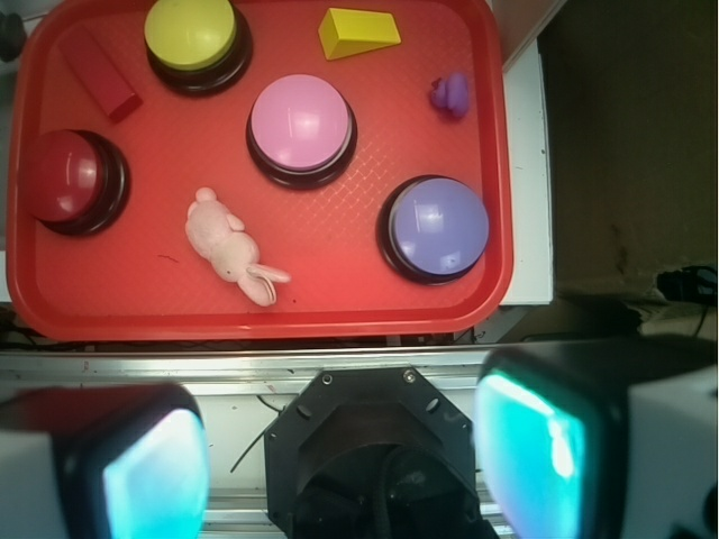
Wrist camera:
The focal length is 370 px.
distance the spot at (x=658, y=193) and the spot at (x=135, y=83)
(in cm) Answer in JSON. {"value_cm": 42.3}
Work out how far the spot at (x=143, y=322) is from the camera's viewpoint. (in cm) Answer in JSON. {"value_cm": 27.8}
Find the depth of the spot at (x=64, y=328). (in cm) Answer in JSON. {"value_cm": 27.0}
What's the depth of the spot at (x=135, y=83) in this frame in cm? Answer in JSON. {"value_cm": 28.9}
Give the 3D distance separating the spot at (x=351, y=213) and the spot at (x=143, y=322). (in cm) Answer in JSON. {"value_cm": 18.0}
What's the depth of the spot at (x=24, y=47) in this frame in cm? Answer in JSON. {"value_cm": 27.8}
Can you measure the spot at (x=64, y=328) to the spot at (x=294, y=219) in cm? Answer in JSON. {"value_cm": 19.5}
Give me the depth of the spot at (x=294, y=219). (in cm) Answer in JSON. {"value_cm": 29.0}
